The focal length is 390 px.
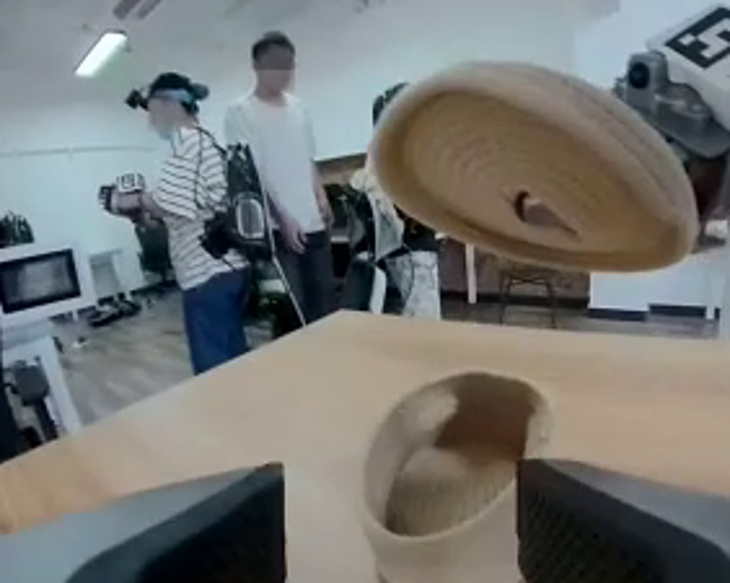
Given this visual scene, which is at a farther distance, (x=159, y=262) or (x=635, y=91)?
(x=159, y=262)

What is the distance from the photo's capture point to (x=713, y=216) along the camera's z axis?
0.181 metres

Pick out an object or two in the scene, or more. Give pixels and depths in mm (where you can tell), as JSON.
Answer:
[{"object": "lid", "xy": [534, 169], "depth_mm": 167}, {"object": "small woven box", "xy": [443, 480]}]

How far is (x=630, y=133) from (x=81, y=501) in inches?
21.06

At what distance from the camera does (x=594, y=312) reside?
2.640 meters

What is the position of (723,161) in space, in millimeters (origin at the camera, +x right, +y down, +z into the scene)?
(193, -70, 157)

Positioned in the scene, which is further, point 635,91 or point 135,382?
point 135,382

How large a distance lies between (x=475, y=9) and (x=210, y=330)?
9.909ft

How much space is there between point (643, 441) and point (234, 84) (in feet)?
16.262

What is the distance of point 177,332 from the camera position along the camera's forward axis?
3.425m

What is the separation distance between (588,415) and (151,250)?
5.845m

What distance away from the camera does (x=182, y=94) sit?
4.417ft

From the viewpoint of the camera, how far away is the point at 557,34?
2359mm

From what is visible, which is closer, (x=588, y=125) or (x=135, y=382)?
(x=588, y=125)

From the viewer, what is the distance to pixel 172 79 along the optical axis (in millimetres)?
1338

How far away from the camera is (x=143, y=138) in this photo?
16.376 feet

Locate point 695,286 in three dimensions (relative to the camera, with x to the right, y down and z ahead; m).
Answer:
(2.326, -0.023, 2.230)

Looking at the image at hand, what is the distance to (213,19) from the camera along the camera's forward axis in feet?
12.083
